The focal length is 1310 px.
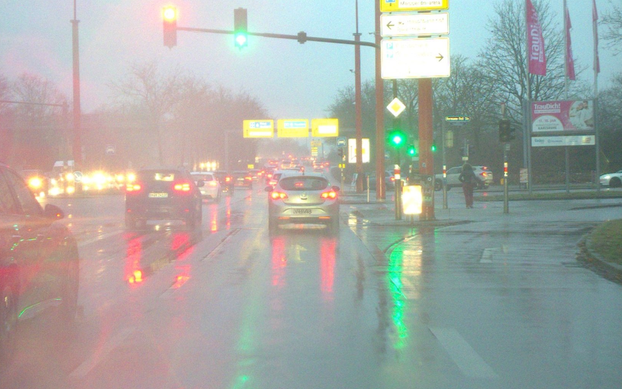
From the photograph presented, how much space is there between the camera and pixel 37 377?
9072 millimetres

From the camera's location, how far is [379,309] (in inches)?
1504

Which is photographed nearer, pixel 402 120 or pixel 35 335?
pixel 35 335

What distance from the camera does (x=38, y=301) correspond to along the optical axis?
8.89 m

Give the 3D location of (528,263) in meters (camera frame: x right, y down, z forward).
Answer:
(5.95, 1.89, 35.78)

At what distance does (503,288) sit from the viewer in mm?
37707

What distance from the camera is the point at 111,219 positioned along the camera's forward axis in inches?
2834

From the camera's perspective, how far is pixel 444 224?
36.1 metres

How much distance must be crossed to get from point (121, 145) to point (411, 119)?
42623mm

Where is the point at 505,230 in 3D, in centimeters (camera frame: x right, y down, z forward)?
(562, 103, 3775)

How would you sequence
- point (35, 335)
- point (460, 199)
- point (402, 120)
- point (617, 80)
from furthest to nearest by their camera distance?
point (402, 120)
point (460, 199)
point (617, 80)
point (35, 335)

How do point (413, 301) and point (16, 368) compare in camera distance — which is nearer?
point (16, 368)

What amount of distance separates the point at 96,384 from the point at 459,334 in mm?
27037

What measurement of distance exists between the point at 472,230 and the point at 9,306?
28.0 metres

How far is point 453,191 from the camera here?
1493 inches

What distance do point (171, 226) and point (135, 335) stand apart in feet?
70.1

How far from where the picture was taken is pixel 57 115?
71324mm

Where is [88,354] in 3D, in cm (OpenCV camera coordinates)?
(-186, 133, 1095)

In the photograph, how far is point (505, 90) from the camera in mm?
37558

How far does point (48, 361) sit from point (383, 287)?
86.9 feet

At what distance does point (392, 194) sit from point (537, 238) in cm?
458

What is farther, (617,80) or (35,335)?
(617,80)

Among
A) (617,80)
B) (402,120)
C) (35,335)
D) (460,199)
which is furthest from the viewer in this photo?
(402,120)
